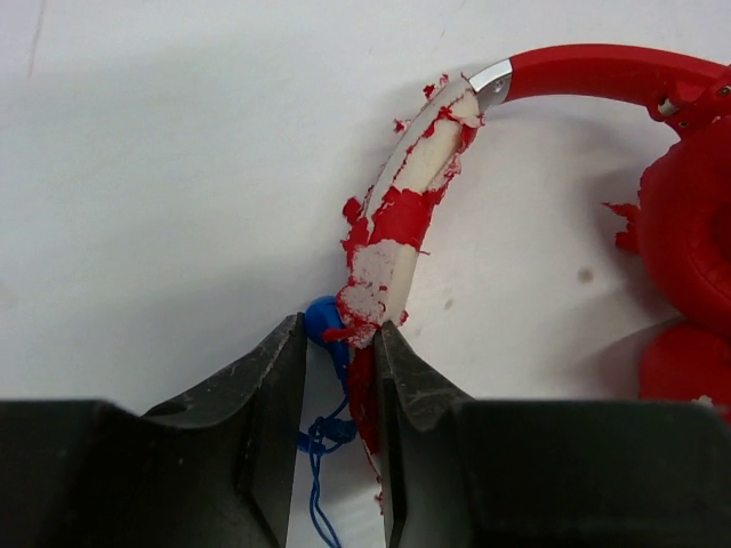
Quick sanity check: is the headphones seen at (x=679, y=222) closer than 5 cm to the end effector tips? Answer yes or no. no
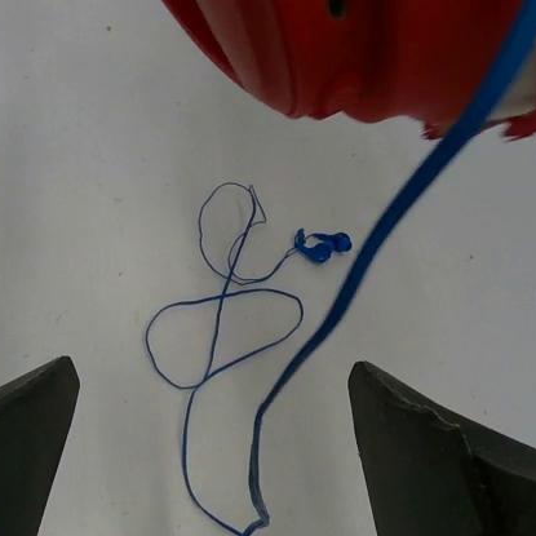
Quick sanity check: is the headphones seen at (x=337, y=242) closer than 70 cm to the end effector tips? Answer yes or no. yes
